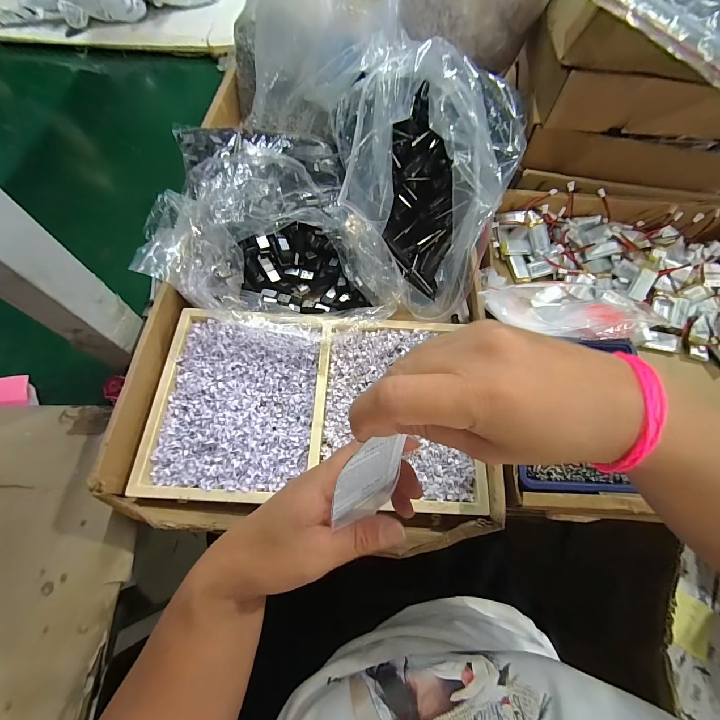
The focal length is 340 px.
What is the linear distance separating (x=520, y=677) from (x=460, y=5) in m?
0.649

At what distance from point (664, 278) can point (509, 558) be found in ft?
1.350

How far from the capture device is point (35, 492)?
0.329m

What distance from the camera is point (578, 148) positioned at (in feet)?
1.398

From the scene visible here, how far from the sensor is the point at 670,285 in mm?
395

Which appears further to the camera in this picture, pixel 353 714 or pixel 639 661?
pixel 639 661

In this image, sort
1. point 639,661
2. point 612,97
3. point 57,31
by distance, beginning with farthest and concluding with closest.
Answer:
1. point 57,31
2. point 639,661
3. point 612,97

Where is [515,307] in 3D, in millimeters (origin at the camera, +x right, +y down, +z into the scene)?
(184, -62, 397)

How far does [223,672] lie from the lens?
0.678 feet

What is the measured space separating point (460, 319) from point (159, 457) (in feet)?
1.161

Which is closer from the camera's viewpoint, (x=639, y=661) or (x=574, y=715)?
(x=574, y=715)

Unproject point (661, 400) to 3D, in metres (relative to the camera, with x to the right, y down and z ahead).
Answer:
(0.123, 0.017, 0.137)

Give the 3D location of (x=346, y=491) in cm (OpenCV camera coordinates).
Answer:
(-0.8, 7.5, 19.1)

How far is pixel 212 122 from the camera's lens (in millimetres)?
479

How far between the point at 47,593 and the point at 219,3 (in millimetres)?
1052

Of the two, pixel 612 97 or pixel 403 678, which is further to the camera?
pixel 612 97

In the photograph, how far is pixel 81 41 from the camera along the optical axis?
0.655 m

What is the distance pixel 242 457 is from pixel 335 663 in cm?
19.3

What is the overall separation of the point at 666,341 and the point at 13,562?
27.87 inches

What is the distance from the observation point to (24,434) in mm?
347

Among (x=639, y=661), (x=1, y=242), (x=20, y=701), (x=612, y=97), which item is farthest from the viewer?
(x=639, y=661)

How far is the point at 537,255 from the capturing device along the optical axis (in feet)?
1.406

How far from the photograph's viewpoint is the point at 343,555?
7.41 inches
